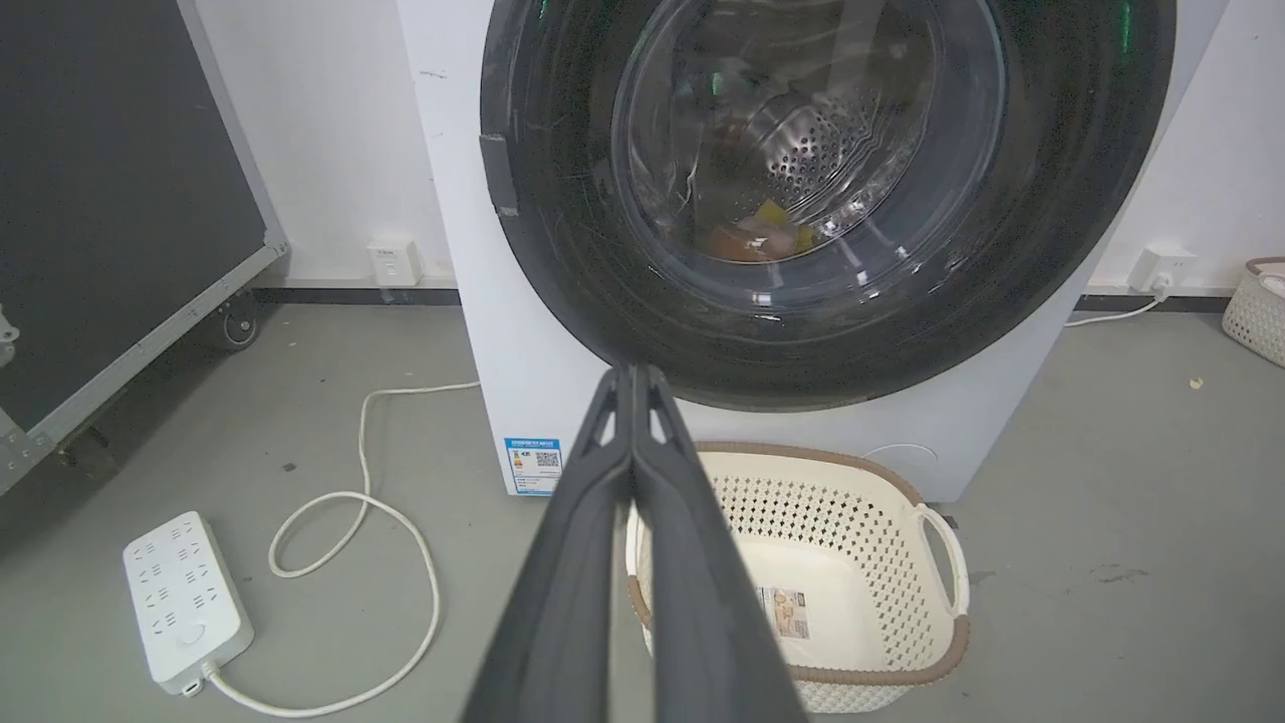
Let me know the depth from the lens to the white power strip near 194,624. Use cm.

54.4 cm

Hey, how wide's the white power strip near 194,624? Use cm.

11.0 cm

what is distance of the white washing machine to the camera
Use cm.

45.3 cm

